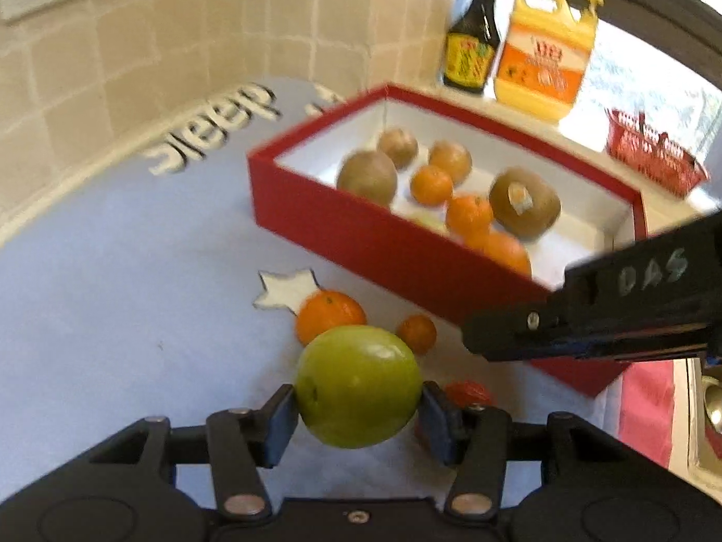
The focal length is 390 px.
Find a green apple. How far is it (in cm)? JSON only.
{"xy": [359, 385], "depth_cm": 12.9}
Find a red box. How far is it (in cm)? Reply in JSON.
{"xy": [356, 239], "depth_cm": 26.2}
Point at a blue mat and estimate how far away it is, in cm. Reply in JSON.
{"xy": [96, 330], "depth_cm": 22.3}
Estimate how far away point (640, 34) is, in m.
0.39
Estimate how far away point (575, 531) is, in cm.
4.7
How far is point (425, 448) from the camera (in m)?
0.20
